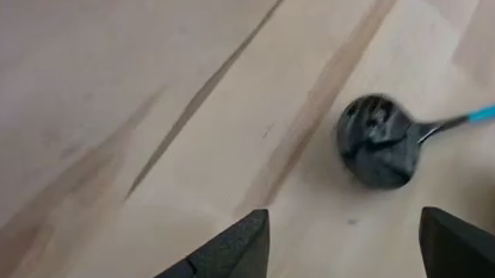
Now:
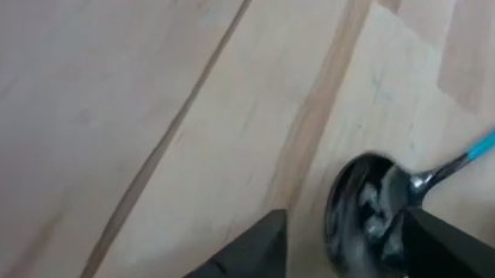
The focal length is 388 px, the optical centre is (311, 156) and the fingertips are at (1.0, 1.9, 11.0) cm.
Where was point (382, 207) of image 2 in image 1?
[386, 126]
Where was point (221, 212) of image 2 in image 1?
[261, 123]
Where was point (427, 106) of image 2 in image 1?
[440, 74]
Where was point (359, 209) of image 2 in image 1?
[368, 120]
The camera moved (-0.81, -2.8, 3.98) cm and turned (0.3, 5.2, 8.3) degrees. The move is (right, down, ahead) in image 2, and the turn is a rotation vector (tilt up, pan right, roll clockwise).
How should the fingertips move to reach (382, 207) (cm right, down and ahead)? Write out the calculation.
Match in image 1: (386, 126)
Lens distortion: small
Without the rotation = (386, 126) rotated by (-0.3, -5.2, -8.3) degrees = (345, 121)
Parallax in y = 121 - 207 = -86 px
Pixels from centre = 121 - 156 = -35 px
Depth = (focal length * move down - pixels from centre * move ahead) / parallax = (388 * (-2.8) - (-35) * 3.98) / (-86) = (-1086.4 - (-139.3)) / (-86) = -947.1 / (-86) = 11.0 cm
Right of the camera = (x - centre x) * depth / focal length = (382 - 311) * 11.0 / 388 = 2.0 cm
Down from the camera = (y - centre y) * depth / focal length = (207 - 156) * 11.0 / 388 = 1.4 cm
From the fingertips = (right, down, depth) - fingertips = (2.0, 1.4, 11.0) - (1.0, 1.9, 11.0) = (1.0, -0.5, 0.0) cm
Between the fingers? yes
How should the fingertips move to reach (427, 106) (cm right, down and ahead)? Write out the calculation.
Match in image 1: (440, 74)
Lens distortion: small
Without the rotation = (440, 74) rotated by (-0.3, -5.2, -8.3) degrees = (389, 63)
Parallax in y = 63 - 106 = -43 px
Pixels from centre = 63 - 156 = -93 px
Depth = (focal length * move down - pixels from centre * move ahead) / parallax = (388 * (-2.8) - (-93) * 3.98) / (-43) = (-1086.4 - (-370.14)) / (-43) = -716.26 / (-43) = 16.7 cm
Right of the camera = (x - centre x) * depth / focal length = (427 - 311) * 16.7 / 388 = 5.0 cm
Down from the camera = (y - centre y) * depth / focal length = (106 - 156) * 16.7 / 388 = -2.2 cm
From the fingertips = (right, down, depth) - fingertips = (5.0, -2.2, 16.7) - (1.0, 1.9, 11.0) = (4.0, -4.1, 5.7) cm
Between the fingers? no
